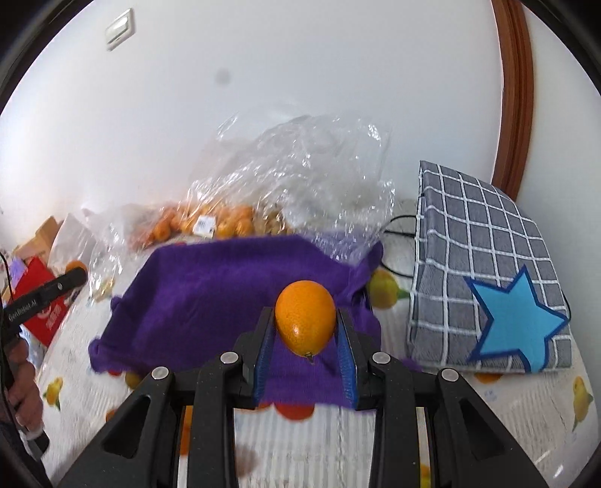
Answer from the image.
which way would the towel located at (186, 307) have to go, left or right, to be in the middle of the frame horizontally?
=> right
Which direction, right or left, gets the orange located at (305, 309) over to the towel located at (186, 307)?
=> left
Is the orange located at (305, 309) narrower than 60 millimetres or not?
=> yep
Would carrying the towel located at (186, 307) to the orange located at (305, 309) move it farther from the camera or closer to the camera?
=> closer
